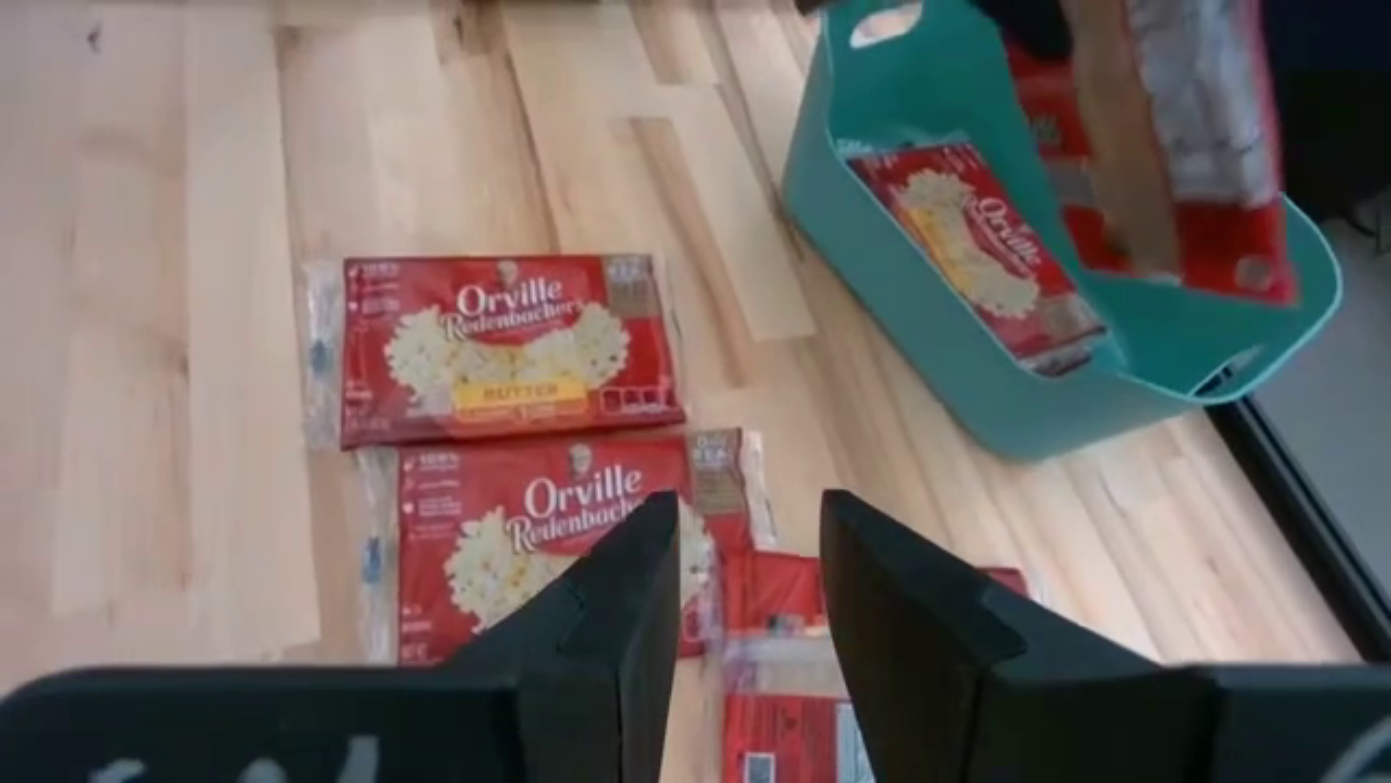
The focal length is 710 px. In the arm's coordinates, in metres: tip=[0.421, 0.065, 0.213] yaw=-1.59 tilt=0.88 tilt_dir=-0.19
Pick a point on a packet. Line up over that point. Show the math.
Packet: pixel (481, 346)
Where the gripper would land: (610, 686)
Error right in the picture: about -0.073 m
Error up in the picture: about 0.152 m
Picture right, in the arm's axes = (cos(yaw), sin(yaw)) = (cos(-1.59), sin(-1.59)) = (-0.019, -1.000)
Picture up, in the arm's axes = (-sin(yaw), cos(yaw)) = (1.000, -0.019)
Move = error right * picture right + error up * picture up = -0.073 * (-0.019, -1.000) + 0.152 * (1.000, -0.019) = (0.153, 0.070) m
Goal = tip + move = (0.421, 0.065) + (0.153, 0.070) = (0.574, 0.135) m
Distance to move = sqrt(0.153^2 + 0.070^2) = 0.168 m
Lined up to begin with (within 0.02 m)? 0.168 >= 0.02, so no
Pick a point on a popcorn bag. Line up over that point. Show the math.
Popcorn bag: pixel (935, 183)
Where the gripper would land: (610, 686)
Error right in the picture: about 0.182 m
Error up in the picture: about 0.287 m
Picture right, in the arm's axes = (cos(yaw), sin(yaw)) = (cos(-1.59), sin(-1.59)) = (-0.019, -1.000)
Picture up, in the arm's axes = (-sin(yaw), cos(yaw)) = (1.000, -0.019)
Move = error right * picture right + error up * picture up = 0.182 * (-0.019, -1.000) + 0.287 * (1.000, -0.019) = (0.284, -0.187) m
Goal = tip + move = (0.421, 0.065) + (0.284, -0.187) = (0.705, -0.122) m
Distance to move = sqrt(0.284^2 + (-0.187)^2) = 0.340 m
Lined up to begin with (within 0.02 m)? 0.340 >= 0.02, so no
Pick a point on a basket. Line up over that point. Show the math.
Basket: pixel (920, 85)
Where the gripper would land: (610, 686)
Error right in the picture: about 0.179 m
Error up in the picture: about 0.364 m
Picture right, in the arm's axes = (cos(yaw), sin(yaw)) = (cos(-1.59), sin(-1.59)) = (-0.019, -1.000)
Picture up, in the arm's axes = (-sin(yaw), cos(yaw)) = (1.000, -0.019)
Move = error right * picture right + error up * picture up = 0.179 * (-0.019, -1.000) + 0.364 * (1.000, -0.019) = (0.361, -0.186) m
Goal = tip + move = (0.421, 0.065) + (0.361, -0.186) = (0.782, -0.121) m
Distance to move = sqrt(0.361^2 + (-0.186)^2) = 0.406 m
Lined up to begin with (within 0.02 m)? 0.406 >= 0.02, so no
